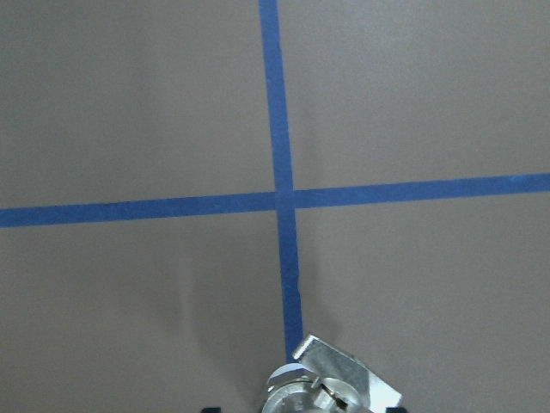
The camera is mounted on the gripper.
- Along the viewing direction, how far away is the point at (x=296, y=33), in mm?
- ~217 mm
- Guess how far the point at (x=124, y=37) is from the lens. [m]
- ~0.217 m
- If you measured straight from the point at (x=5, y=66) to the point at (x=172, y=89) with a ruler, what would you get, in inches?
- ~3.6 in
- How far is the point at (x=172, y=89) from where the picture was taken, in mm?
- ~216 mm
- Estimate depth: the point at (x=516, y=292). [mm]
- ~213 mm
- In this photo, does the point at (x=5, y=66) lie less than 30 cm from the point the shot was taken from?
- yep
